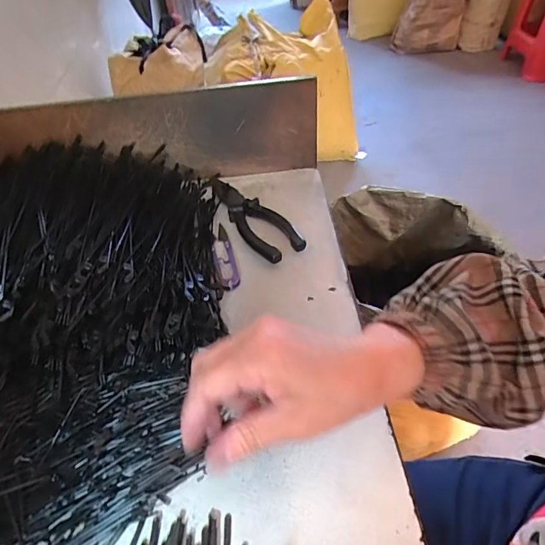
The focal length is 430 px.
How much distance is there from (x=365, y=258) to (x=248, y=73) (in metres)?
0.787

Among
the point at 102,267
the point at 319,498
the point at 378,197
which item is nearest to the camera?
the point at 319,498

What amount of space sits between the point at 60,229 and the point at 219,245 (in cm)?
15.4

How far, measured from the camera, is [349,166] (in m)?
2.173

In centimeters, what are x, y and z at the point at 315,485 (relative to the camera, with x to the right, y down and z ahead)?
(2.9, 14.2, 28.5)

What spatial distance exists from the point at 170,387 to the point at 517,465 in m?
0.340

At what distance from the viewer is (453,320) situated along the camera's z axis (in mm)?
258

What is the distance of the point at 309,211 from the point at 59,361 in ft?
0.980

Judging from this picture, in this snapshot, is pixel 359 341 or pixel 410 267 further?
pixel 410 267

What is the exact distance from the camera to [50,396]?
330mm

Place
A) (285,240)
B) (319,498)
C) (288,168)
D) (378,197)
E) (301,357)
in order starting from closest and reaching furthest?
(301,357) < (319,498) < (285,240) < (288,168) < (378,197)

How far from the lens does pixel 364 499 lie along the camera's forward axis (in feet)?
0.909

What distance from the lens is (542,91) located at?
221.9 cm

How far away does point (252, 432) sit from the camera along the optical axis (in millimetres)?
255

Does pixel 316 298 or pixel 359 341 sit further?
pixel 316 298

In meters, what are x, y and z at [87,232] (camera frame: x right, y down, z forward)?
(-0.170, -0.037, 0.393)

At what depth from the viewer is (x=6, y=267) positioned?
366mm

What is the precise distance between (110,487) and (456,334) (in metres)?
0.247

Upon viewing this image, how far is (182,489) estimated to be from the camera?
289 mm

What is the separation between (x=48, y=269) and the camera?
0.358 m

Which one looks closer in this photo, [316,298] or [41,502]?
[41,502]

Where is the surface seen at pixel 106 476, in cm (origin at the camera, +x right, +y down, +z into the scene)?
(-11.4, 14.0, 29.3)

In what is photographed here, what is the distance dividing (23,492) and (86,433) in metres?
0.050
